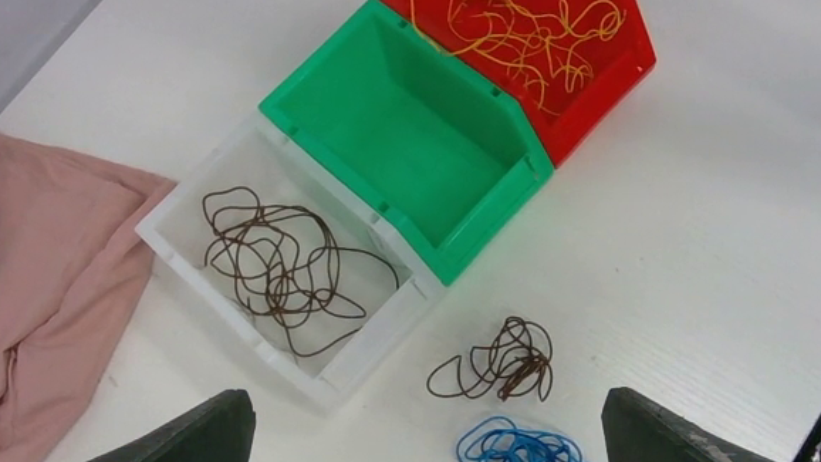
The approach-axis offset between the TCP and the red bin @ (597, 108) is 0.333 m.
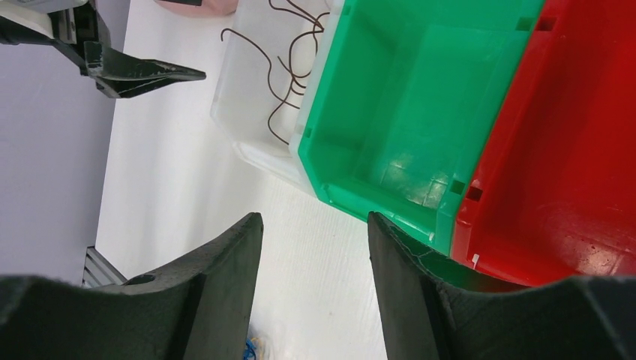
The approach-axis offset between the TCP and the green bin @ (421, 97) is 0.143 m.
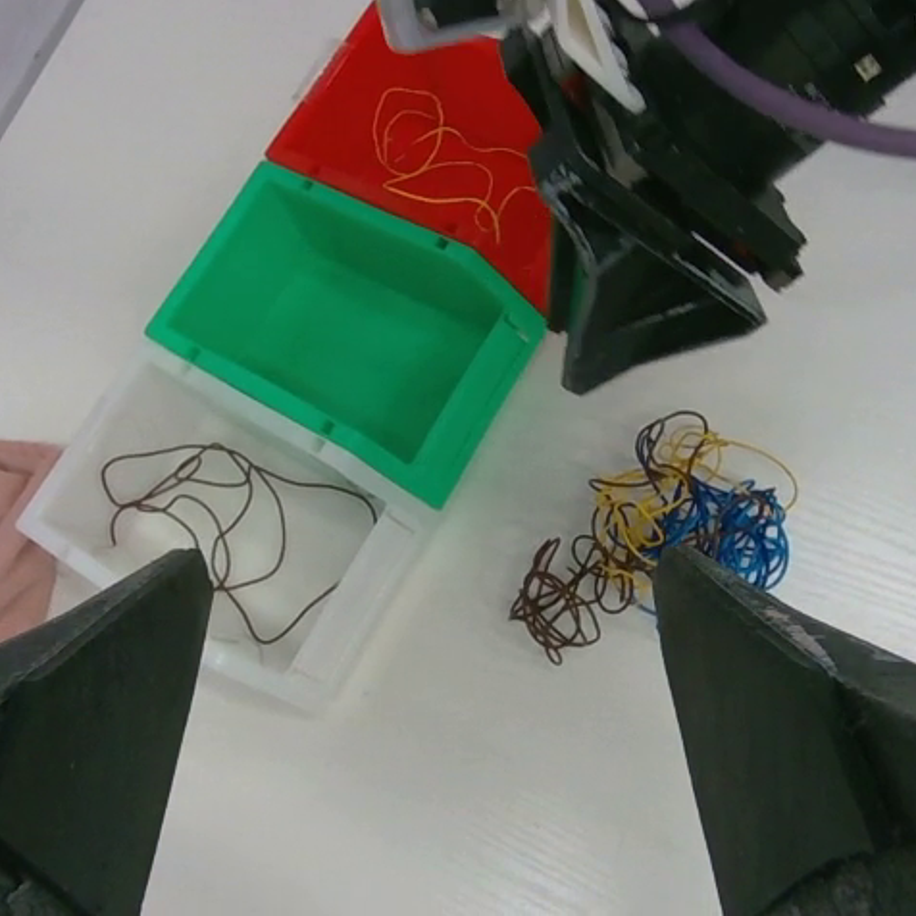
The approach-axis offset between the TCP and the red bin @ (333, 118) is 0.385 m.
